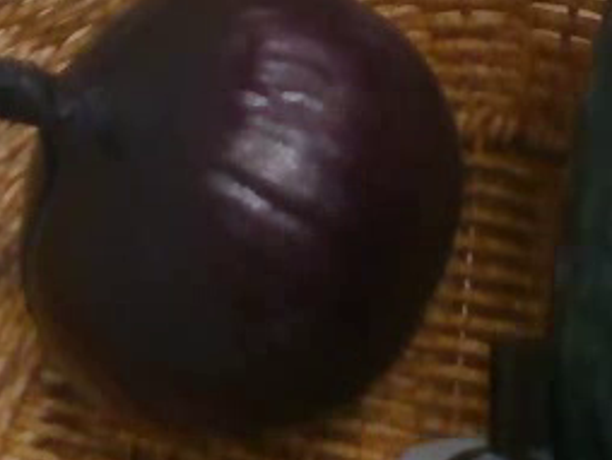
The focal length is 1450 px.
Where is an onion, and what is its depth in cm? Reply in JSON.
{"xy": [234, 196], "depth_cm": 21.9}
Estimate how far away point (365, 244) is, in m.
0.225
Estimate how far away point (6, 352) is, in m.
0.285
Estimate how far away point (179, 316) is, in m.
0.223
